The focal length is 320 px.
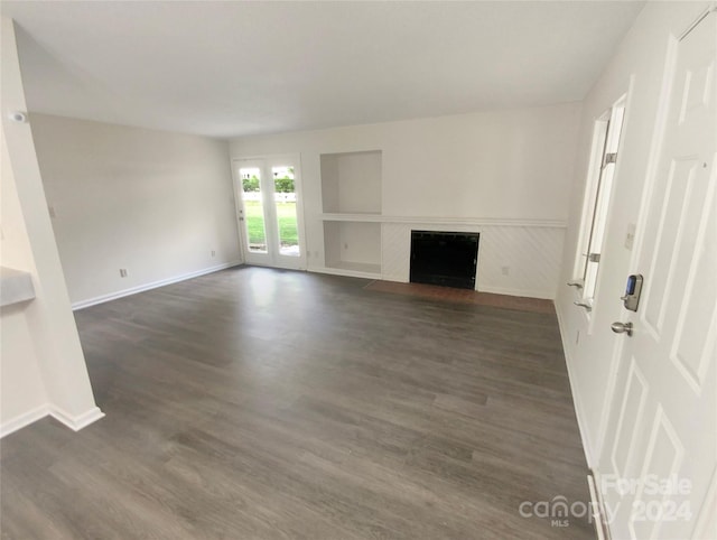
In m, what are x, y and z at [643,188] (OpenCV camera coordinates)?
(1.21, -0.35, 1.35)

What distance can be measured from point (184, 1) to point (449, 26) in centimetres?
147

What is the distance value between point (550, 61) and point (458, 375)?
8.43 feet

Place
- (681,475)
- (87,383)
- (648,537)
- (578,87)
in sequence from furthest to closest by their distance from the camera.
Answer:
1. (578,87)
2. (87,383)
3. (648,537)
4. (681,475)

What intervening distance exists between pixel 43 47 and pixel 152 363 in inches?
95.3

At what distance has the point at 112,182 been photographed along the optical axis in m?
4.43

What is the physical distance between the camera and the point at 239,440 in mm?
1934

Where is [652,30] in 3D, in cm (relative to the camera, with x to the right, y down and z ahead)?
(139, -113, 151)

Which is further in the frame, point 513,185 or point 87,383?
point 513,185

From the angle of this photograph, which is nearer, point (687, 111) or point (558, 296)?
point (687, 111)

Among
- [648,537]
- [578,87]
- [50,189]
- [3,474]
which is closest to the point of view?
[648,537]

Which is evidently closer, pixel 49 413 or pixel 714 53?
pixel 714 53

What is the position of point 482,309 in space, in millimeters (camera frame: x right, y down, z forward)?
(1526, 490, 3918)

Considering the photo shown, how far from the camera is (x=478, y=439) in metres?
1.90

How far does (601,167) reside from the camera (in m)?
2.47

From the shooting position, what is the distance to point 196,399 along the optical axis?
2.32m

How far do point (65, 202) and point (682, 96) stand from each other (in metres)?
5.59

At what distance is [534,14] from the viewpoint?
5.91 feet

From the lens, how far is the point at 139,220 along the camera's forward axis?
4797mm

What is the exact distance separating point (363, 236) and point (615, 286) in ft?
14.8

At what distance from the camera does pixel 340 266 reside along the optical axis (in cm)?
591

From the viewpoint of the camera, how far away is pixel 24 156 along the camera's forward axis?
1.71 meters

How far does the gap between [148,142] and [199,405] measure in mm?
4323
